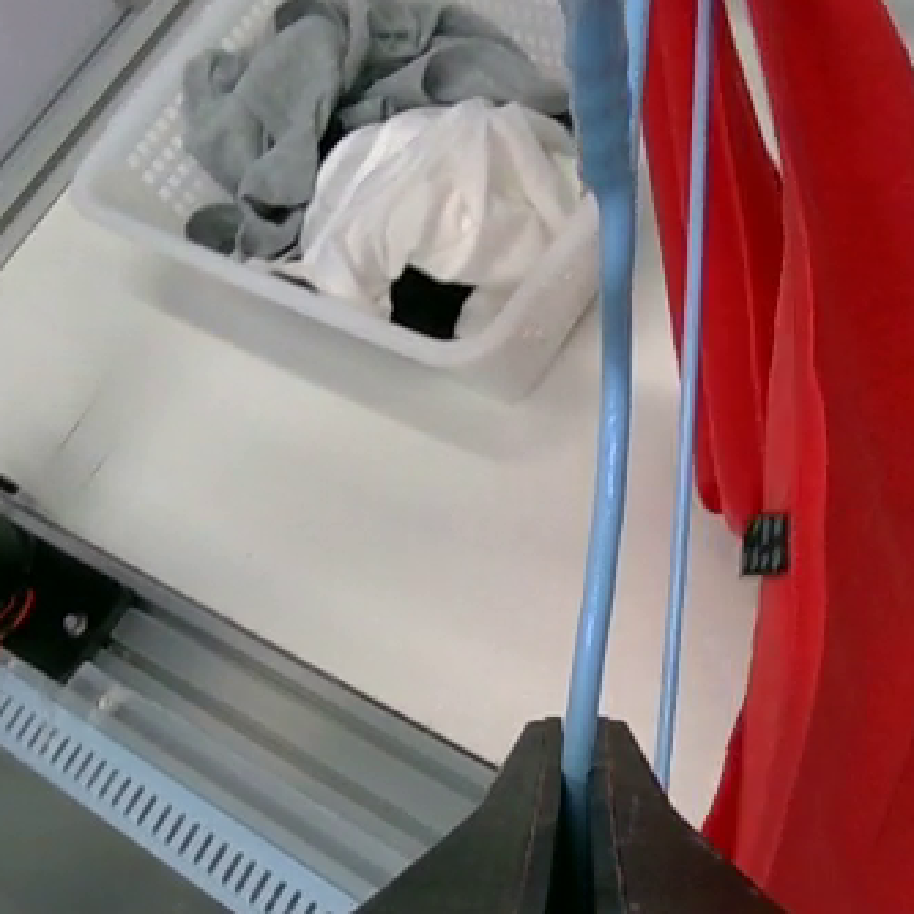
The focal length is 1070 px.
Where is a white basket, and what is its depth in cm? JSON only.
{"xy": [140, 184], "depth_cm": 68.5}
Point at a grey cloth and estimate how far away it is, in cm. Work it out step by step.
Location: (354, 56)
Edge pixels: (205, 168), (491, 25)
Size in the image = sqrt((491 - 205)^2 + (168 - 25)^2) = 320 px
Real size ≈ 20.3 cm
Depth = focal length * real size / size in the image = 1070 * 20.3 / 320 = 67.9 cm
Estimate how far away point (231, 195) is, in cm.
72.7
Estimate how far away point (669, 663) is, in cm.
53.3
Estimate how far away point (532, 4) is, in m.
0.645
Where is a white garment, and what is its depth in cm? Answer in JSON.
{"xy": [463, 192], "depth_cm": 56.0}
